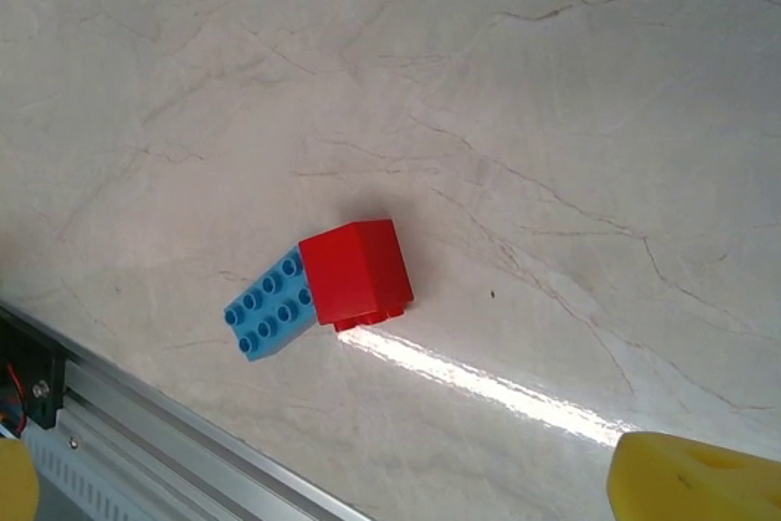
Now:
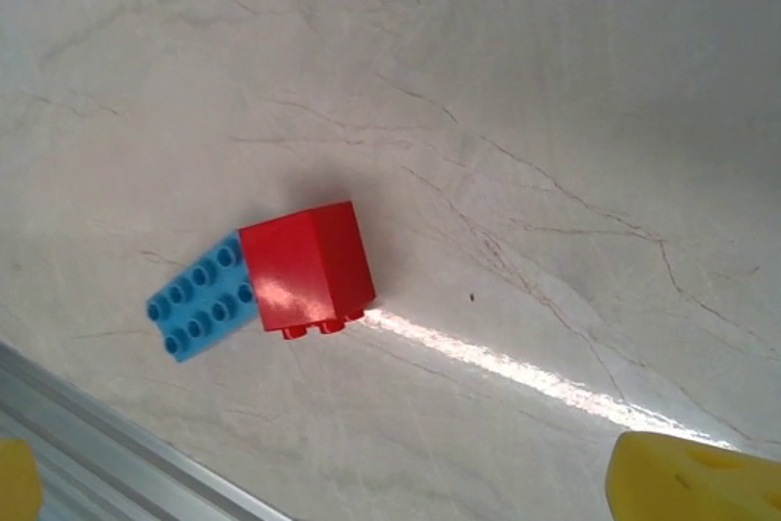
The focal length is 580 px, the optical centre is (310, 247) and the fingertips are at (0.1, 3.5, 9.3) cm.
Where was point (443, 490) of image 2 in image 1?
[476, 470]
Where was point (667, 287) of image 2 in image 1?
[652, 276]
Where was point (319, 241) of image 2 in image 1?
[363, 249]
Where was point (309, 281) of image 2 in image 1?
[356, 282]
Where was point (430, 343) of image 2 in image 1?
[460, 337]
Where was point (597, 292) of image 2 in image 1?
[596, 283]
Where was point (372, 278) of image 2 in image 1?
[410, 282]
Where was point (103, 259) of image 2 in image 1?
[189, 280]
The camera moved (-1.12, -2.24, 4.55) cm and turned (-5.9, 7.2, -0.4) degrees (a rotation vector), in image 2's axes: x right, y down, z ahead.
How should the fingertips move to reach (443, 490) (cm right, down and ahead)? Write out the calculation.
Same point in image 1: (476, 470)
Lens distortion: small
Corrected for the turn = (476, 470) rotated by (5.9, -7.2, 0.4) degrees = (394, 400)
Shift in y = 400 - 490 = -90 px
Pixels from centre = 400 - 247 = 153 px
Depth = (focal length * move down - pixels from centre * move ahead) / shift = (580 * (-2.24) - 153 * 4.55) / (-90) = (-1299.2 - 696.15) / (-90) = -1995.35 / (-90) = 22.2 cm
Right of the camera = (x - centre x) * depth / focal length = (443 - 310) * 22.2 / 580 = 5.1 cm
Down from the camera = (y - centre y) * depth / focal length = (490 - 247) * 22.2 / 580 = 9.3 cm
Offset = (right, down, depth) - fingertips = (5.1, 9.3, 22.2) - (0.1, 3.5, 9.3) = (5.0, 5.8, 12.9) cm
Between the fingers? no
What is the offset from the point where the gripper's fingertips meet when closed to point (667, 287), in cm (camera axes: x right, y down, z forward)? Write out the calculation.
Same point in image 1: (652, 276)
Lens distortion: small
Corrected for the turn = (652, 276) rotated by (5.9, -7.2, 0.4) degrees = (560, 218)
Shift in x = 560 - 667 = -107 px
Pixels from centre = 560 - 310 = 250 px
Depth = (focal length * move right - pixels from centre * move ahead) / shift = (580 * (-1.12) - 250 * 4.55) / (-107) = (-649.6 - 1137.5) / (-107) = -1787.1 / (-107) = 16.7 cm
Right of the camera = (x - centre x) * depth / focal length = (667 - 310) * 16.7 / 580 = 10.3 cm
Down from the camera = (y - centre y) * depth / focal length = (287 - 247) * 16.7 / 580 = 1.2 cm
Offset = (right, down, depth) - fingertips = (10.3, 1.2, 16.7) - (0.1, 3.5, 9.3) = (10.2, -2.3, 7.4) cm
Between the fingers? no
